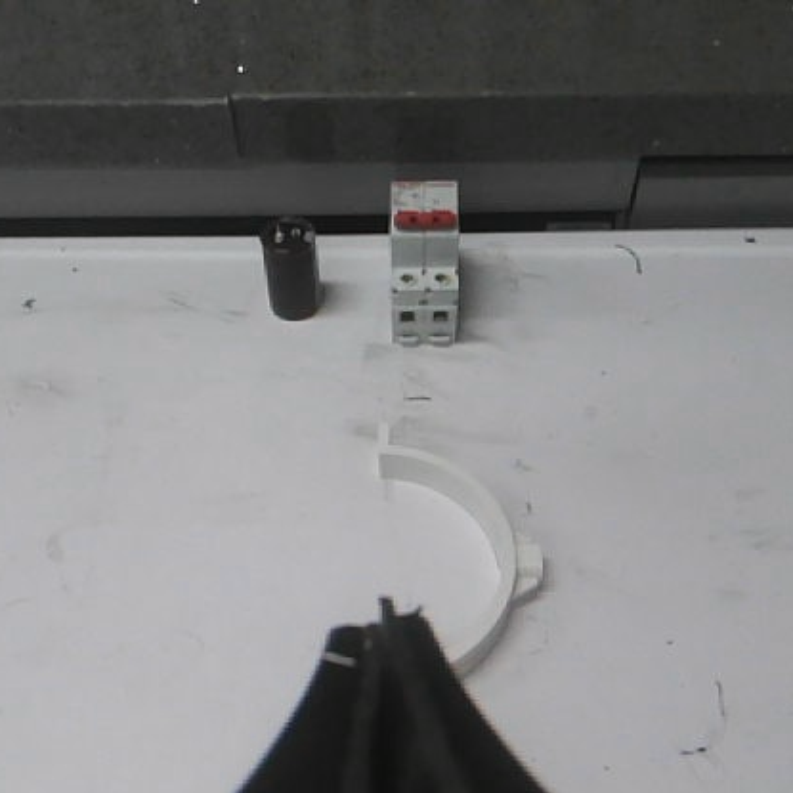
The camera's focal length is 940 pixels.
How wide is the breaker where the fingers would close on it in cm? 3.6
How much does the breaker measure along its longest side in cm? 8.3
